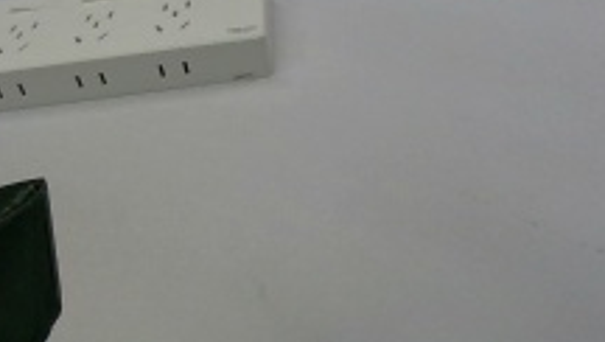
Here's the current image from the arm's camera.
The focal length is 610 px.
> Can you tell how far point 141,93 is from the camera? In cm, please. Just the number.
31.6
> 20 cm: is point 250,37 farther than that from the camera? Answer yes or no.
yes
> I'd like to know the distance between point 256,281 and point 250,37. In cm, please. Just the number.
13.2
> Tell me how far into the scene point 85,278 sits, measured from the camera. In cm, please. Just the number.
22.9
